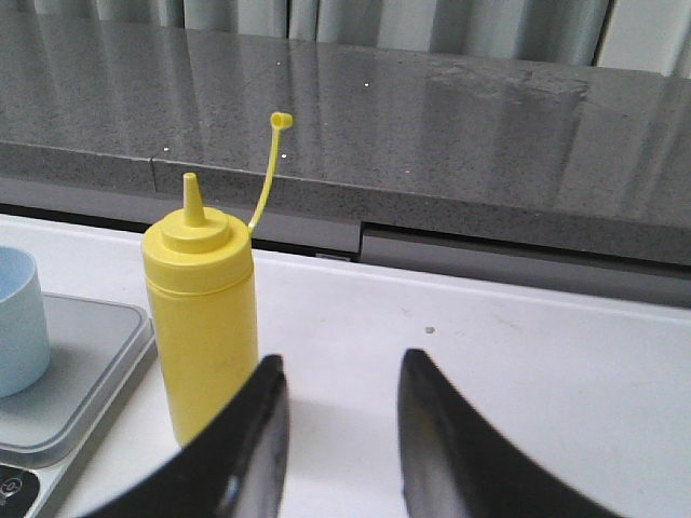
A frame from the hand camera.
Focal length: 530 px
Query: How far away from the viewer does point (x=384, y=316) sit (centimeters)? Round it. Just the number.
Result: 51
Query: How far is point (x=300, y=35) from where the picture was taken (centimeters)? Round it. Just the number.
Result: 107
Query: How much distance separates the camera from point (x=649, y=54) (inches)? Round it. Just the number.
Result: 38
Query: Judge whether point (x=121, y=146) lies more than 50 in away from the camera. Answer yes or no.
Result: no
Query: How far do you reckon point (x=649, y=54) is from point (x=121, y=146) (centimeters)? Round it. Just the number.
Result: 91
